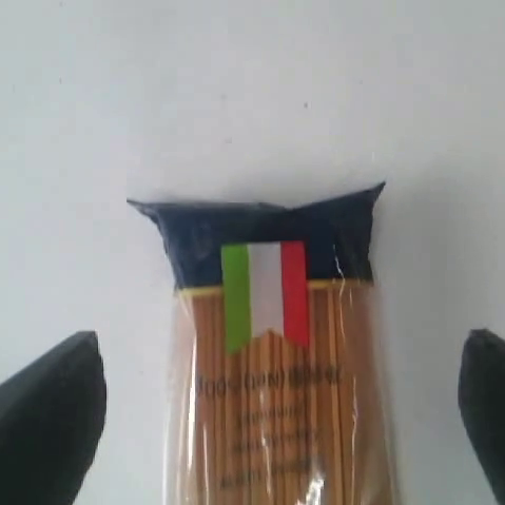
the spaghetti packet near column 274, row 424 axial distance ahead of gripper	4 centimetres
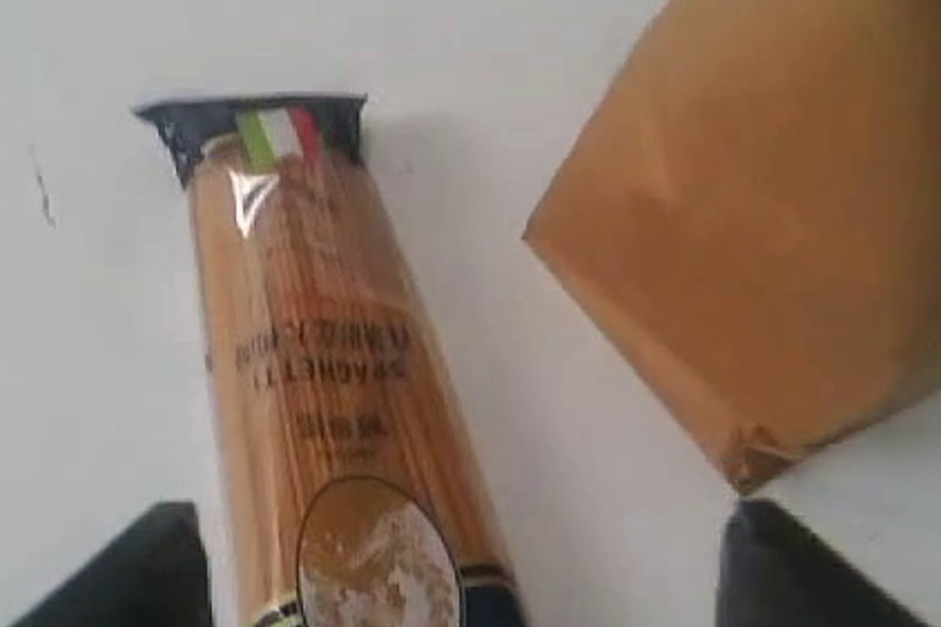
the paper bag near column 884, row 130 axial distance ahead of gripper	13 centimetres
